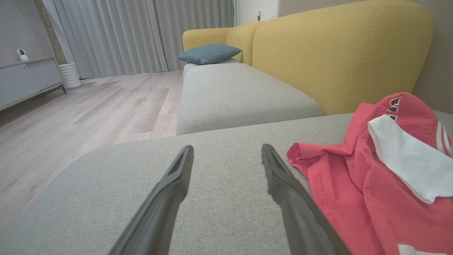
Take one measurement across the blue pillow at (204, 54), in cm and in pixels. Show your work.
True size ≈ 65.6 cm
Edge pixels: (177, 58), (241, 50)
Size in pixels = √((241 − 177)² + (58 − 50)²) = 64 px
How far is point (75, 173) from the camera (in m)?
0.33
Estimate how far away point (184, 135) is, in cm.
42.7
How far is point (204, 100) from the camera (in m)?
0.68
